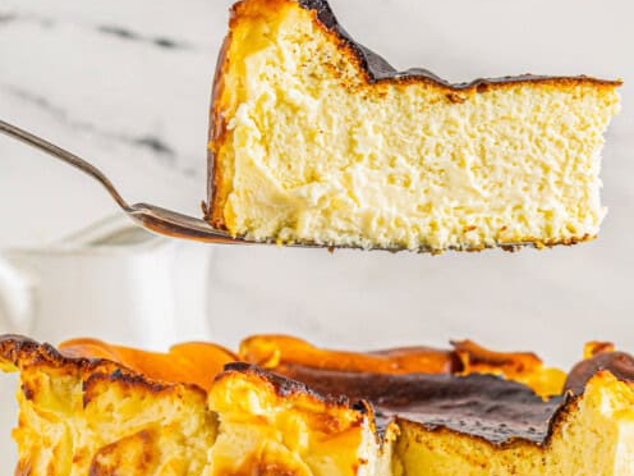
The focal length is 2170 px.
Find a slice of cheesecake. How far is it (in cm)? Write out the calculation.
Pixel: (391, 145)
Edges: (211, 110), (598, 179)
Size in pixels = √((598 − 211)² + (179 − 110)²) = 393 px
Actual size ≈ 10.3 cm
Depth = focal length × actual size ÷ size in pixels = 2170 × 10.3 ÷ 393 = 56.9 cm
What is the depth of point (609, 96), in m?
0.592
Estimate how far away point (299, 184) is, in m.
0.564
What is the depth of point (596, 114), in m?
0.591
